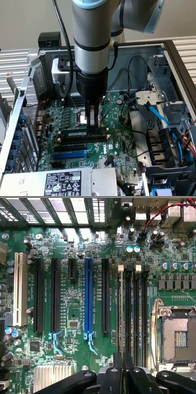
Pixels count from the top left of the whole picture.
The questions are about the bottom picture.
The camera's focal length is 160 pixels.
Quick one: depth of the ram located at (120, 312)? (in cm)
The depth is 19.9 centimetres.
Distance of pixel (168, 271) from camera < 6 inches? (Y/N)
N.
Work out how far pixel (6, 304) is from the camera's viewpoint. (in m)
About 0.206 metres.
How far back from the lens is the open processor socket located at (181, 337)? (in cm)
Looks like 19.5 centimetres.
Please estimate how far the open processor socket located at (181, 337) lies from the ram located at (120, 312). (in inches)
The distance is about 3.3 inches.
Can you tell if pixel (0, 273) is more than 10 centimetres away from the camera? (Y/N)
Y.
